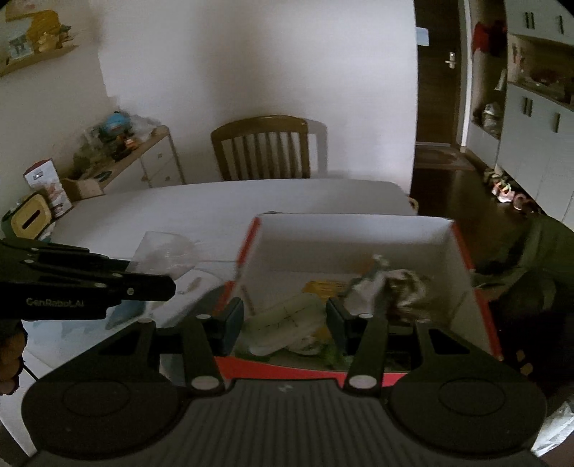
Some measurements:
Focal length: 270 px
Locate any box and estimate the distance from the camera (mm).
x=248, y=244, 335 mm
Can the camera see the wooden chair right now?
yes
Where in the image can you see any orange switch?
orange switch not visible
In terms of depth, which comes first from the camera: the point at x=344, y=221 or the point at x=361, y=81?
the point at x=344, y=221
